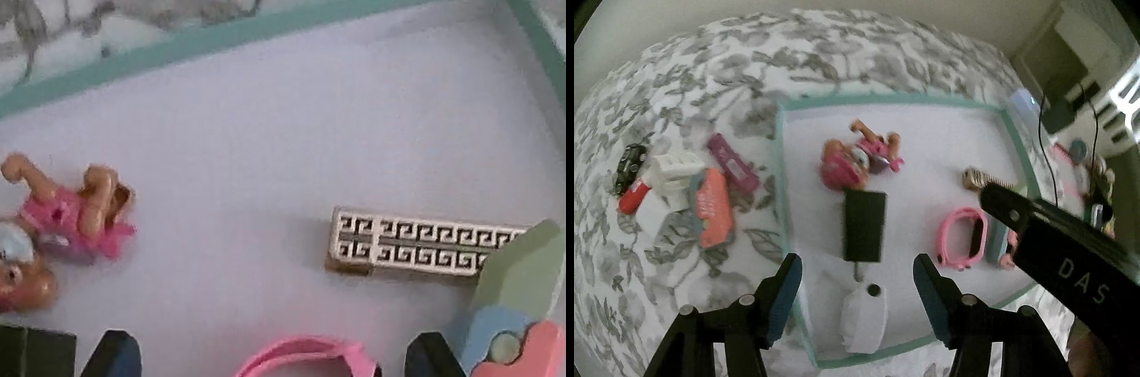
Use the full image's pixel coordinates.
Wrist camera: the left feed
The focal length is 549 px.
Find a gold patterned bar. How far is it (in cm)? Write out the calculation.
Location: (423, 252)
Opposite edges: (422, 273), (428, 220)
Span in the image = √((428 − 422)² + (273 − 220)²) = 53 px
Real span ≈ 1.9 cm
Depth = focal length × real span ÷ span in the image = 549 × 1.9 ÷ 53 = 19.7 cm
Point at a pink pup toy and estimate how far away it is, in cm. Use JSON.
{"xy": [32, 247], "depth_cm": 19.4}
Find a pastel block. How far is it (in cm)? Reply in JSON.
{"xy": [512, 336], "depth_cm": 15.9}
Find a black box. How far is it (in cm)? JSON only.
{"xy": [14, 372], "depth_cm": 16.2}
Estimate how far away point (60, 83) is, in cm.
22.1
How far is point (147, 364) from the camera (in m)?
0.196
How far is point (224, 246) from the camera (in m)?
0.209
